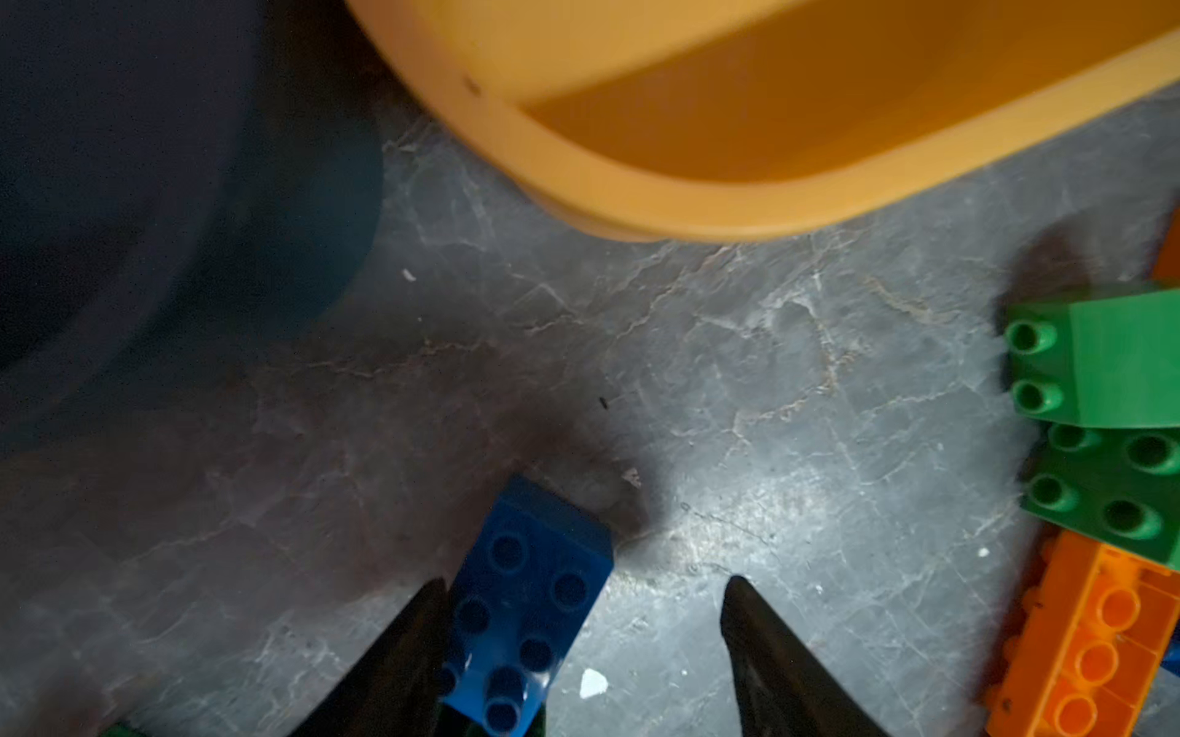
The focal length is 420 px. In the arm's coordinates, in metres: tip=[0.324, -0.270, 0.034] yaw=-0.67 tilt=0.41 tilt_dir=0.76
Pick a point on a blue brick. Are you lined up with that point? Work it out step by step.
Blue brick: pixel (538, 564)
Spot straight below the gripper: (581, 602)
Error right in the picture ≈ -0.010 m
Error up in the picture ≈ 0.008 m
Picture right, in the arm's axes = (cos(yaw), sin(yaw)) = (cos(-0.67), sin(-0.67)) = (0.784, -0.621)
Picture up, in the arm's axes = (-sin(yaw), cos(yaw)) = (0.621, 0.784)
Move = error right · picture right + error up · picture up = -0.010 · (0.784, -0.621) + 0.008 · (0.621, 0.784) = (-0.003, 0.012) m
Goal = tip + move = (0.324, -0.270) + (-0.003, 0.012) = (0.321, -0.258) m
Distance to move = √((-0.003)² + 0.012²) = 0.012 m
Lined up (within 0.02 m)? 0.012 < 0.02, so yes
